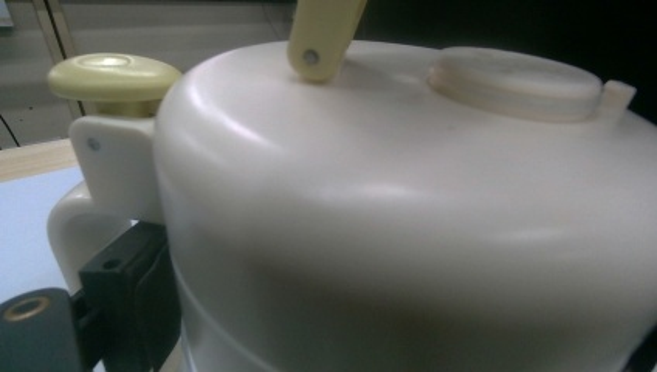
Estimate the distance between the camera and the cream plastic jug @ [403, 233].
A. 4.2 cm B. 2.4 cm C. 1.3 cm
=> A
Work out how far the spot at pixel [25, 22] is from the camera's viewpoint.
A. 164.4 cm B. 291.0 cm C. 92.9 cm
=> C
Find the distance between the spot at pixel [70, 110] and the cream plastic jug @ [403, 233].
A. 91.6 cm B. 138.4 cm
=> B
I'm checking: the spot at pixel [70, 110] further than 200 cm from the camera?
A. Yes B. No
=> B
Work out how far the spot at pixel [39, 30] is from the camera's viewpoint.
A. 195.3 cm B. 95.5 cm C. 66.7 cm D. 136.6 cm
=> B
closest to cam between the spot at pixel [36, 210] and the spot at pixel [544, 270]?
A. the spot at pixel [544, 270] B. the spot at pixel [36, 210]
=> A
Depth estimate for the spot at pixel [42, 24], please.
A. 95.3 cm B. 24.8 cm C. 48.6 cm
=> A
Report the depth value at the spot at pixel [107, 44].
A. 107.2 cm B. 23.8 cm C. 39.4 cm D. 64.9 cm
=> A
